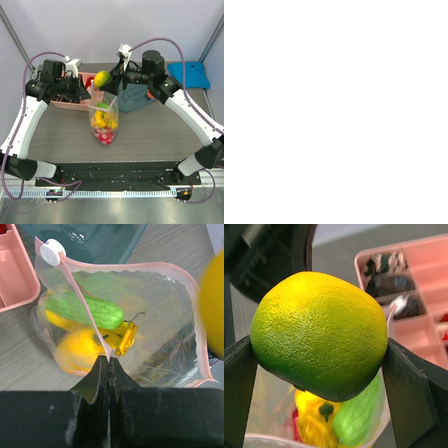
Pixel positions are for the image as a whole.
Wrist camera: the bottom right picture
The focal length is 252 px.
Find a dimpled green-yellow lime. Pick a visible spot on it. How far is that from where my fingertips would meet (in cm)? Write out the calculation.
Where the fingertips would meet: pixel (320, 343), depth ≈ 14.9 cm
Dimpled green-yellow lime: pixel (319, 334), depth ≈ 10.9 cm
Ahead = object depth − fingertip depth = 10.9 − 14.9 = -4.0 cm
Right of the fingertips ≈ 0.1 cm
Down from the fingertips ≈ -0.9 cm
Total distance = √(ahead² + right² + down²) = √((-4.0)² + 0.1² + (-0.9)²) = 4.1 cm
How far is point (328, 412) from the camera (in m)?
0.30
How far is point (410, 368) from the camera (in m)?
0.10
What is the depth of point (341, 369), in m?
0.11
